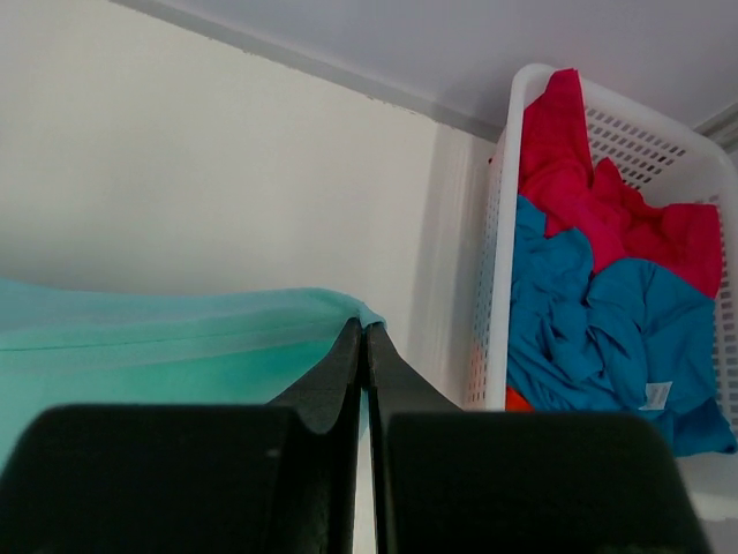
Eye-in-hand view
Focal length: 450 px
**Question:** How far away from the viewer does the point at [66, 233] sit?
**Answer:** 34.5 centimeters

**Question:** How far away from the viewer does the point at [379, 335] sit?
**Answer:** 12.9 centimeters

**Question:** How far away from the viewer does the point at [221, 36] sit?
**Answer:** 44.2 centimeters

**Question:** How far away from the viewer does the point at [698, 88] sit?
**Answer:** 42.7 centimeters

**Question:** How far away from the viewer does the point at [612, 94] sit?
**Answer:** 42.6 centimeters

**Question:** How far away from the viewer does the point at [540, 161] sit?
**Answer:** 46.3 centimeters

